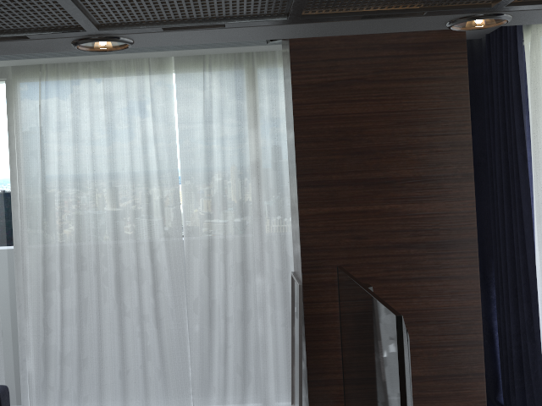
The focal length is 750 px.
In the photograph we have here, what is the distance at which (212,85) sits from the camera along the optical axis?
16.5 feet

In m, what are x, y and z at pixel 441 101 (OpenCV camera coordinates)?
(0.76, -0.46, 3.41)

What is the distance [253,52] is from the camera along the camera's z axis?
5038 mm

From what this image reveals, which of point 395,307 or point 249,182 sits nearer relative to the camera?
point 395,307

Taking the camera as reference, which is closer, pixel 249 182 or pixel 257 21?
pixel 257 21

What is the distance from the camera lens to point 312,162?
134 inches

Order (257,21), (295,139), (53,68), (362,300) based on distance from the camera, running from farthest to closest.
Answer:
1. (53,68)
2. (295,139)
3. (362,300)
4. (257,21)

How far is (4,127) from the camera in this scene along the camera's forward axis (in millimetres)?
5139

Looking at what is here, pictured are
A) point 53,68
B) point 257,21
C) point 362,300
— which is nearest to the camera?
point 257,21

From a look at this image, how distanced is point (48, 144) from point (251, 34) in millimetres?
4587

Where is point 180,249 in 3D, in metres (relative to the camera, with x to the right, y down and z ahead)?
(-0.61, 0.31, 5.05)

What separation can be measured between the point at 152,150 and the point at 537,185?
2437 mm

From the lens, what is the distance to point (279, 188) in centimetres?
503

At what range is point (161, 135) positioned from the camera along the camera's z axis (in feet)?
16.6

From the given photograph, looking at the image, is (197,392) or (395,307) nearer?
(395,307)

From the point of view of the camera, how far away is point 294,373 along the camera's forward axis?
3.83 metres

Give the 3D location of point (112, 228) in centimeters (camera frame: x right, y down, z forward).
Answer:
(-108, 18, 502)

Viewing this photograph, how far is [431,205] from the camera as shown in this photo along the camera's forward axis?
3.42 meters

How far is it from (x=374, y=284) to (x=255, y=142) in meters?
1.90

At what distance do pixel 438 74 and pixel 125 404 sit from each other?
3068mm

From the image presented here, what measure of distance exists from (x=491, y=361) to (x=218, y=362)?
1819 millimetres

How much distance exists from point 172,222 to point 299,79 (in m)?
1.98

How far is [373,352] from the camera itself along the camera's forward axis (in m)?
2.49
